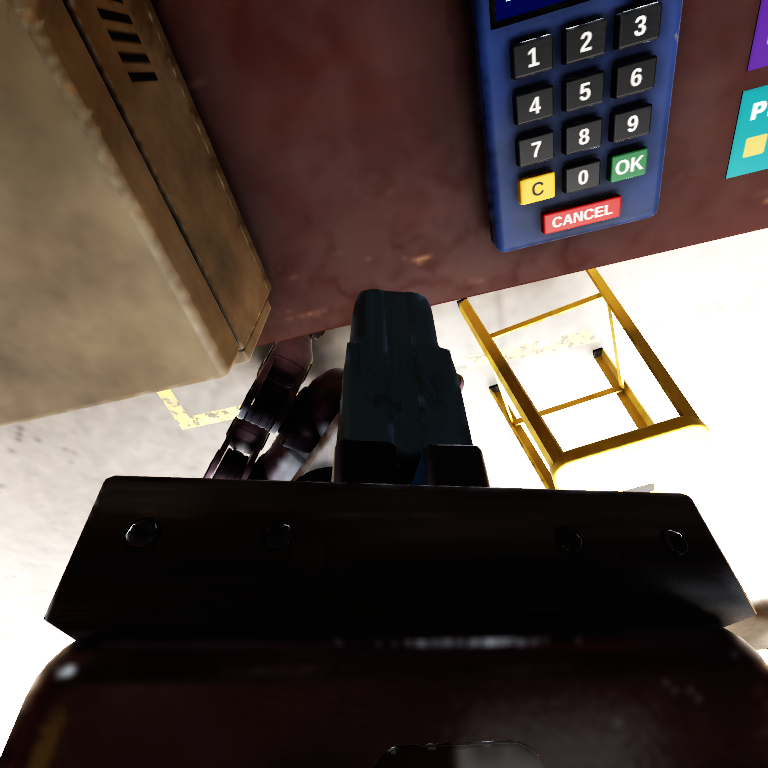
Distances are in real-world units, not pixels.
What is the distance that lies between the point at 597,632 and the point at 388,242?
31.4cm

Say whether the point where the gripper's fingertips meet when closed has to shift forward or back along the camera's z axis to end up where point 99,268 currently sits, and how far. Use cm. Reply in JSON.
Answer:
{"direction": "forward", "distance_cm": 8.0}

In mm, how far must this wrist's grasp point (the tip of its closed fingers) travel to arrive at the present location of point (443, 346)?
1283

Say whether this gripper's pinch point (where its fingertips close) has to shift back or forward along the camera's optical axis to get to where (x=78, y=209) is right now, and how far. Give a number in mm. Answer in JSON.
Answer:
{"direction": "forward", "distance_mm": 64}

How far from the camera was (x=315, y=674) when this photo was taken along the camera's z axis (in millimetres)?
50

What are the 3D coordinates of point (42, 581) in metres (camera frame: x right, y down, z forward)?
(-1.650, 0.954, 2.111)

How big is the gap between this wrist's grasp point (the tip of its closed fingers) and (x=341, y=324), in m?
0.252

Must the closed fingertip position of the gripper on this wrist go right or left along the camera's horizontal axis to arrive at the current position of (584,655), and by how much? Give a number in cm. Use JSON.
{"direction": "right", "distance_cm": 2.5}

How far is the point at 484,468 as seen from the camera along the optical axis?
3.15 inches

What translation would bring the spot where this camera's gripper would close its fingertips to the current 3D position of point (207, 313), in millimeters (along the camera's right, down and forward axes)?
(-97, -26, 108)

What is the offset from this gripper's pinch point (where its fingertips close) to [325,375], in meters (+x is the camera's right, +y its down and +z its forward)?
(-0.116, -0.004, 0.736)

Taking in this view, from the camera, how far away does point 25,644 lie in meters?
2.473

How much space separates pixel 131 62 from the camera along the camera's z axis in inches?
8.49

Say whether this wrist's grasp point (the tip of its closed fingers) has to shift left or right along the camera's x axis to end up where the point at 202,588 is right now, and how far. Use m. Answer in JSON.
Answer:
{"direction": "left", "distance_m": 0.023}

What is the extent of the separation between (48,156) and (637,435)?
0.850 meters

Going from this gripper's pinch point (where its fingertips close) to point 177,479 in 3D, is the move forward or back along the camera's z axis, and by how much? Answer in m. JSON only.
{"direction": "back", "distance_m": 0.066}

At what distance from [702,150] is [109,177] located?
14.48 inches

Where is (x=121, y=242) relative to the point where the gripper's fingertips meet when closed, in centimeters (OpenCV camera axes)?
(-12.3, -5.4, 7.3)

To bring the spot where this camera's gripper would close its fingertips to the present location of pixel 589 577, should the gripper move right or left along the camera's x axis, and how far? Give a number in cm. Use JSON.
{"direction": "right", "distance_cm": 2.9}

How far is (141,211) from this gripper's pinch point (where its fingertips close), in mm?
147
